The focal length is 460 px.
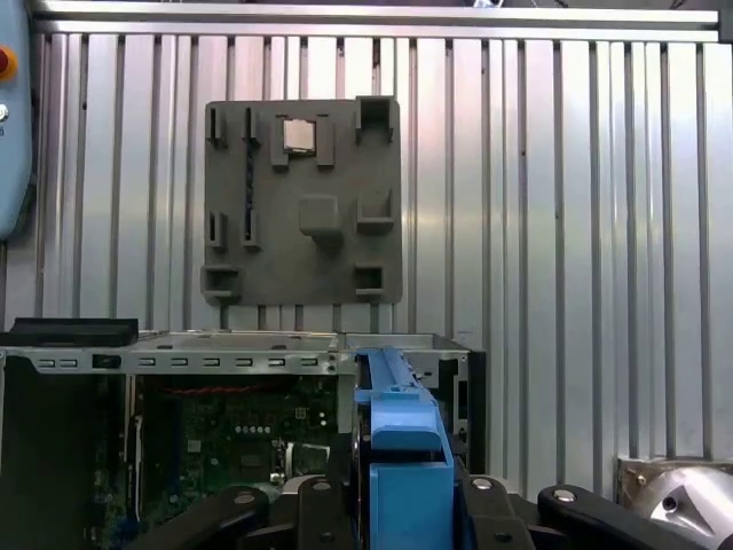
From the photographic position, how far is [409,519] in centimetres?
11.2

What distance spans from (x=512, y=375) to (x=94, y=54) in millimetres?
571

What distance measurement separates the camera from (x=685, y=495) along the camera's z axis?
440 mm

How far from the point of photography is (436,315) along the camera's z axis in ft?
1.591

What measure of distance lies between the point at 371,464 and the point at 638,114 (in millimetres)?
537

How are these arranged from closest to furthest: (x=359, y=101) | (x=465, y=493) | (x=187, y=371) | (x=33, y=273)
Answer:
(x=465, y=493) → (x=187, y=371) → (x=359, y=101) → (x=33, y=273)

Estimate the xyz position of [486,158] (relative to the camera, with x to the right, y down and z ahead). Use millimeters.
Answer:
(133, -132, 493)

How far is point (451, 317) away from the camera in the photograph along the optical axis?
48.5 cm

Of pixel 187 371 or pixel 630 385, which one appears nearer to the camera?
pixel 187 371

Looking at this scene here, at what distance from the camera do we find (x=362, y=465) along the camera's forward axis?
4.83 inches

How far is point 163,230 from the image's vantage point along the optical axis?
0.484 metres

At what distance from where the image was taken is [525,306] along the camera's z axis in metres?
0.487

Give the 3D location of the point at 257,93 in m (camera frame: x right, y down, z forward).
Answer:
(-0.116, -0.203, 0.492)

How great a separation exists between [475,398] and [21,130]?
19.73 inches

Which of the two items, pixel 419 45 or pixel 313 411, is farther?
pixel 419 45

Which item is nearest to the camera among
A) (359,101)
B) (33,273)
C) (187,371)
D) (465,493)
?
(465,493)

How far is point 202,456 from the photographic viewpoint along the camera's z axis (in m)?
0.456

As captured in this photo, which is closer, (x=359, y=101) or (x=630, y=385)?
(x=359, y=101)

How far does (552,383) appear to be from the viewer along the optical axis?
484mm

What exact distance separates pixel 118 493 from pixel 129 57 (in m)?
0.459

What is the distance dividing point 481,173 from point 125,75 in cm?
40.3

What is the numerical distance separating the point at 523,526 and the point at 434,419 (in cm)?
3.5

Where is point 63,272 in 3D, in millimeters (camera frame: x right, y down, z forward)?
(-322, -9, 482)
